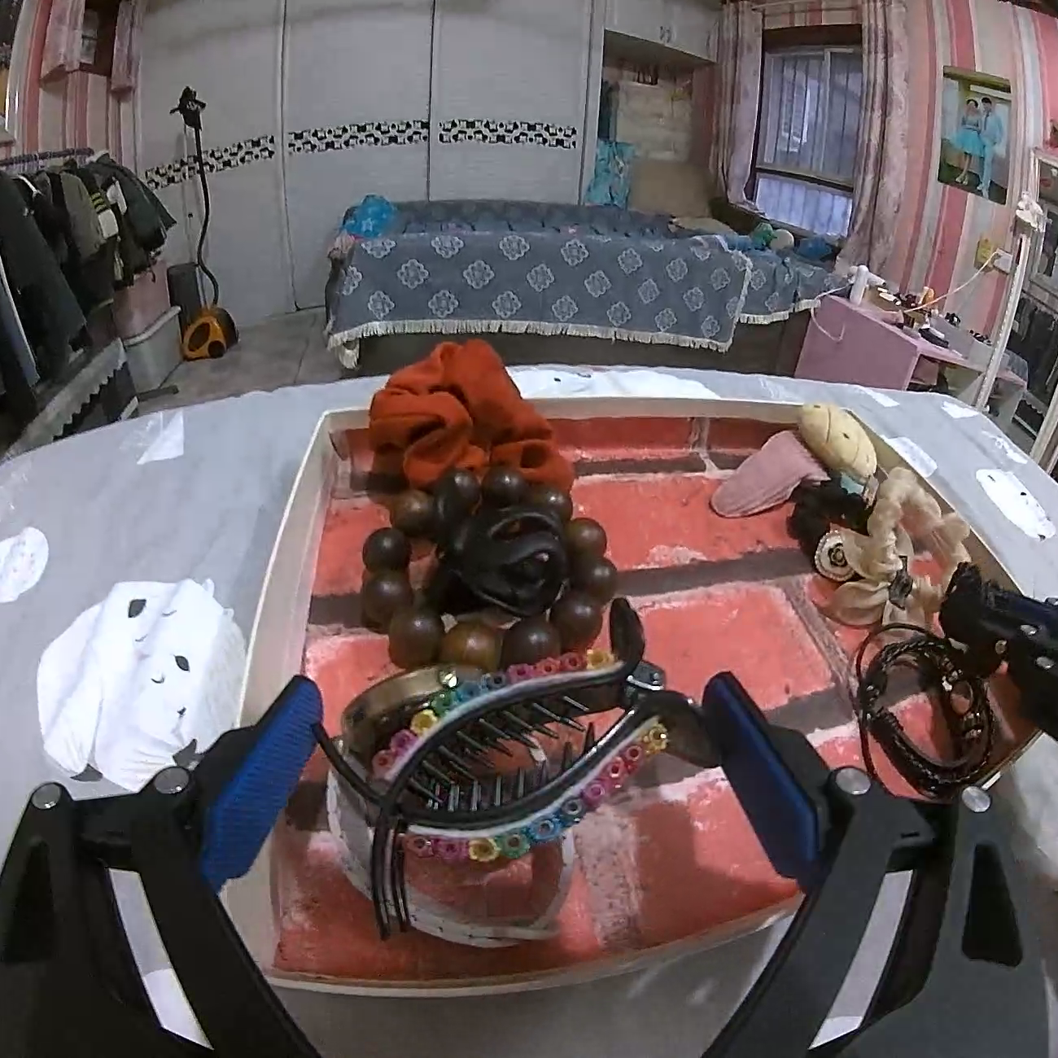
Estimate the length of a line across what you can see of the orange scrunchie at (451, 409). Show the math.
Actual span ≈ 7.6 cm
Edges: (370, 412), (538, 414)
Span in pixels = √((538 − 370)² + (414 − 412)²) = 168 px
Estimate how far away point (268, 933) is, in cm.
8.7
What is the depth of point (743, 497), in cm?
23.6
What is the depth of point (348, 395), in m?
0.323
